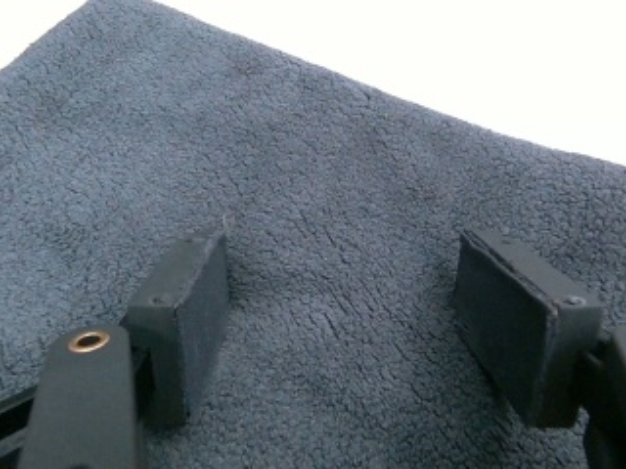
Going straight from the spot at pixel (204, 278) to the folded dark towel at (306, 196) covers 49 mm.
The range from the camera to the folded dark towel at (306, 196) is 122 mm.
Out of the spot at pixel (2, 313) and the spot at pixel (190, 57), closest to the camera is the spot at pixel (2, 313).
From the lens, the spot at pixel (276, 426) is about 85 mm away.
The distance from the camera to the spot at pixel (184, 303) is 71 mm.
The distance between the lens and the spot at pixel (204, 278) is 82 mm.
The depth of the spot at pixel (517, 421) is 86 mm.
The photo places the spot at pixel (411, 397) at a depth of 88 mm.
